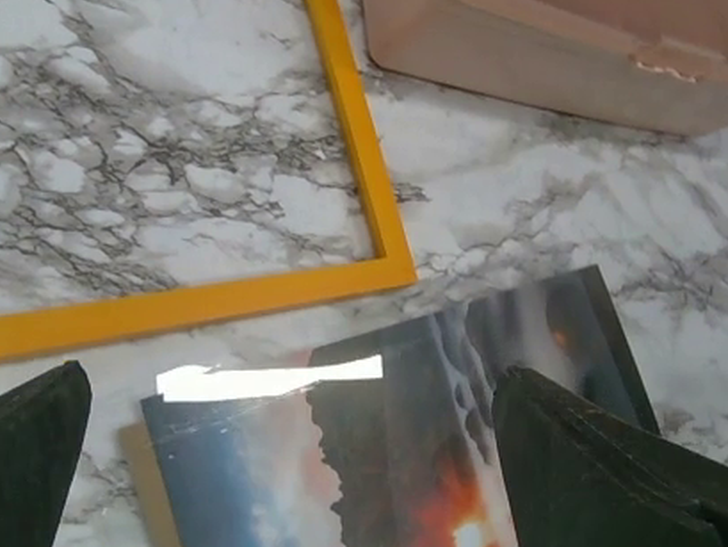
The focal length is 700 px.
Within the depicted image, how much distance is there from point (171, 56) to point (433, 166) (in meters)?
0.207

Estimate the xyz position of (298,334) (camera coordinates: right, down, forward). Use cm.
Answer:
(-4.2, 3.8, 43.6)

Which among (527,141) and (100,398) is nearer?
(100,398)

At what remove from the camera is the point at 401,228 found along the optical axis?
482 mm

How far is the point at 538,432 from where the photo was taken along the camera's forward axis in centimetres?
12.0

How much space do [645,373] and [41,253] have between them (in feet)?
1.569

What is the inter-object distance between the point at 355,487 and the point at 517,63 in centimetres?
32.6

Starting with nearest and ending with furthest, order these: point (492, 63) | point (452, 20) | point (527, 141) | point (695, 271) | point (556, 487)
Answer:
point (556, 487) < point (452, 20) < point (492, 63) < point (527, 141) < point (695, 271)

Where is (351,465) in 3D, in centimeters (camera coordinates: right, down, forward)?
(-0.8, 11.9, 42.8)

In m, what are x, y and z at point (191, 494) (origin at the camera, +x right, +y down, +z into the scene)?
(-0.095, 0.121, 0.372)

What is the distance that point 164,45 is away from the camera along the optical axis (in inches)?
17.57

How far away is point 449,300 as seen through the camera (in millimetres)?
508

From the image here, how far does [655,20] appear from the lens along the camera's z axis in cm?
50.3

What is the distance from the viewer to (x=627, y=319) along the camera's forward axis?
60.3 cm

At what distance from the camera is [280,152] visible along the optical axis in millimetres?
469

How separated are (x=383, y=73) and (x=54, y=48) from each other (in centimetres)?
23.9

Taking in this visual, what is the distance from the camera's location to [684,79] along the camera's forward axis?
55.5 centimetres

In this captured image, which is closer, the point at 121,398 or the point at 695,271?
the point at 121,398

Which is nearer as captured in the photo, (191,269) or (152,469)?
(152,469)

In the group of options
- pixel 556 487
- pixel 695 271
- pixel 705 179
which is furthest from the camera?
pixel 705 179

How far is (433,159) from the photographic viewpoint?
0.540 metres

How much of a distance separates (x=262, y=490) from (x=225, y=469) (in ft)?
0.085

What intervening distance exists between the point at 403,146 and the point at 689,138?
0.370m
